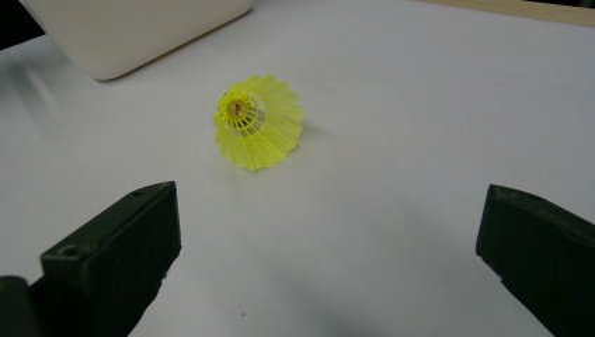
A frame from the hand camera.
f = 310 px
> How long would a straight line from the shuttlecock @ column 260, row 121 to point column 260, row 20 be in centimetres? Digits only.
23.2
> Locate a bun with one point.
bun not visible
